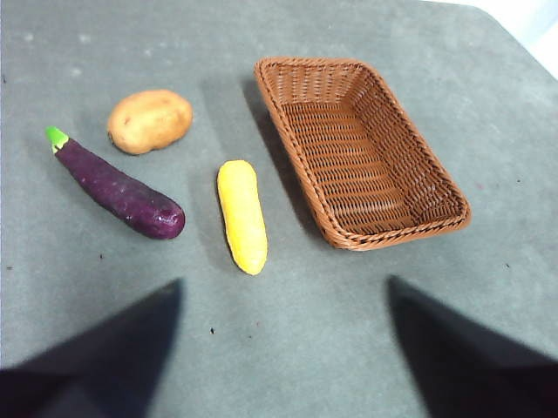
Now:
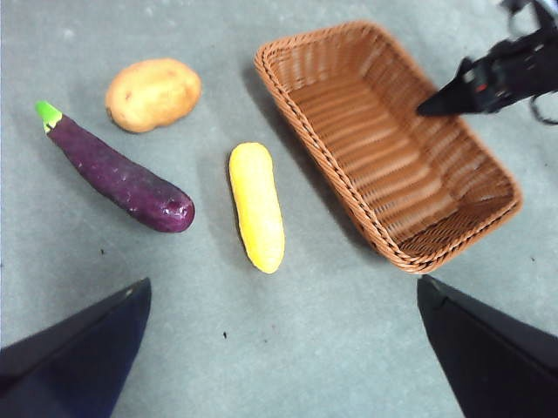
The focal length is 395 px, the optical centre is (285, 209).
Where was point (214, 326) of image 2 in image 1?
[202, 323]
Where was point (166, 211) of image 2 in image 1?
[159, 218]
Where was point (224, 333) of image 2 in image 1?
[211, 330]
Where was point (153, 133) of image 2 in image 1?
[150, 155]
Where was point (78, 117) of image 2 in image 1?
[83, 141]
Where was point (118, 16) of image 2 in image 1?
[120, 57]
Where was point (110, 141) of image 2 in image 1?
[110, 162]
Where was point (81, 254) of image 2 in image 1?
[82, 259]
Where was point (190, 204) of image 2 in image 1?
[181, 212]
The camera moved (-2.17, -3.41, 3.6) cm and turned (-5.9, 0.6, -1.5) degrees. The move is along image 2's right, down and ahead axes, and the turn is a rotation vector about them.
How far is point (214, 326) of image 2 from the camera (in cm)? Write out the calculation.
Same point in image 1: (202, 323)
Lens distortion: small
Without the rotation = (202, 323) rotated by (5.9, -0.6, 1.5) degrees = (197, 278)
Parallax in y = 278 − 326 = -48 px
Pixels from centre = 278 − 209 = 69 px
Depth = (focal length × move down − pixels from centre × move ahead) / parallax = (395 × (-3.41) − 69 × 3.6) / (-48) = (-1346.95 − 248.4) / (-48) = -1595.35 / (-48) = 33.2 cm
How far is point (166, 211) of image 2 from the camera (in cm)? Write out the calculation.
Same point in image 1: (159, 218)
Lens distortion: small
Without the rotation = (159, 218) rotated by (5.9, -0.6, 1.5) degrees = (154, 174)
Parallax in y = 174 − 211 = -37 px
Pixels from centre = 174 − 209 = -35 px
Depth = (focal length × move down − pixels from centre × move ahead) / parallax = (395 × (-3.41) − (-35) × 3.6) / (-37) = (-1346.95 − (-126)) / (-37) = -1220.95 / (-37) = 33.0 cm
